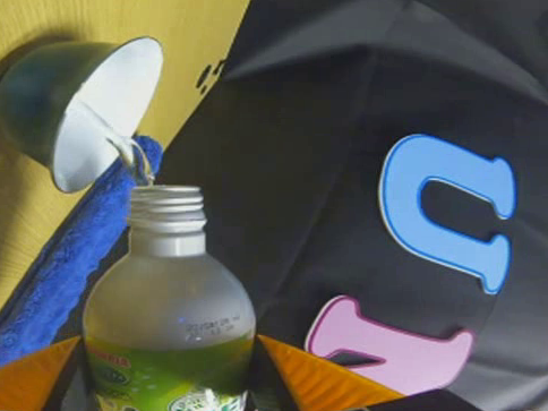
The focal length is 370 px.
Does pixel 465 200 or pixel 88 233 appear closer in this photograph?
pixel 88 233

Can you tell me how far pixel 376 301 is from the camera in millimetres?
448

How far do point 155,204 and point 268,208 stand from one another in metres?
0.363

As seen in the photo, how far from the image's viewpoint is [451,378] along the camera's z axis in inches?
16.53

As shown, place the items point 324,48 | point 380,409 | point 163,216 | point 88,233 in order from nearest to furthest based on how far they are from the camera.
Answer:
point 380,409, point 163,216, point 88,233, point 324,48

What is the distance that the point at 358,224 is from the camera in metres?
0.477

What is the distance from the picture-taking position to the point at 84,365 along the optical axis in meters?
0.110

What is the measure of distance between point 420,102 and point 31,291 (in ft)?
1.743

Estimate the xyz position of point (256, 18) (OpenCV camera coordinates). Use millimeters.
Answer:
(-7, -324, 491)

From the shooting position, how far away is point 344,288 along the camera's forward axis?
0.451m

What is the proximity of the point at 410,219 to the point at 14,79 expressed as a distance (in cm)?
48.0

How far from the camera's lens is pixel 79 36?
13.8 cm

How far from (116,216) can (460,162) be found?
1.539ft

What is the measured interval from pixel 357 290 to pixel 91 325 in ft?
1.293

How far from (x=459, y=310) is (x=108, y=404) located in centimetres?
48.7

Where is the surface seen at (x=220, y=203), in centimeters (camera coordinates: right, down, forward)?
(-7.1, -0.3, 47.6)

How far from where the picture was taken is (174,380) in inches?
3.96

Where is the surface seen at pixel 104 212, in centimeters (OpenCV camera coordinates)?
(-14.4, 0.7, 28.4)

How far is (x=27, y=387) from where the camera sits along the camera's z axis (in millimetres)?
78

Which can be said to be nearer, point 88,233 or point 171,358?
point 171,358

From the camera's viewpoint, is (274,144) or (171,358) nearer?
(171,358)

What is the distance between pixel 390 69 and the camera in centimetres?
46.9

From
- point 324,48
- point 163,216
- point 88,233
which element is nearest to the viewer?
point 163,216
